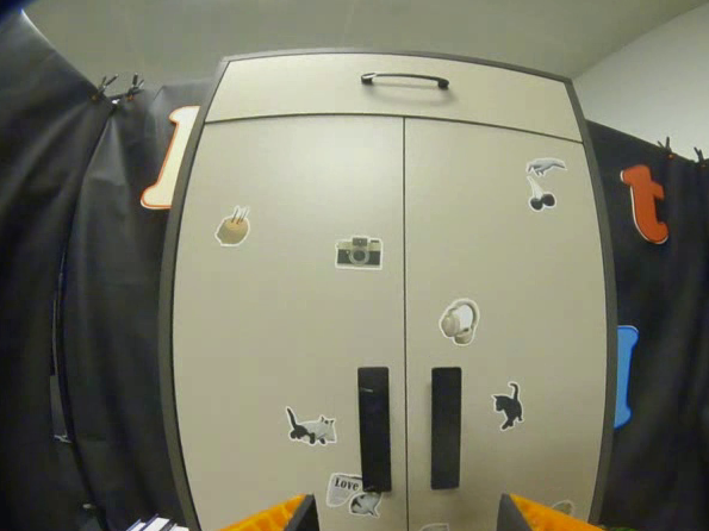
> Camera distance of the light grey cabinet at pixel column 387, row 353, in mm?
369mm
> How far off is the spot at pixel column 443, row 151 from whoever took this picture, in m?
0.429m
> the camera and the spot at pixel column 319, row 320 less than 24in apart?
yes
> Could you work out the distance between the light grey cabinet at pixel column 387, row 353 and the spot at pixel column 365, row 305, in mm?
59mm
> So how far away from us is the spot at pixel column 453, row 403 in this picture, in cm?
33.6cm
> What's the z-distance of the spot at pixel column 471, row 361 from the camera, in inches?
14.5in
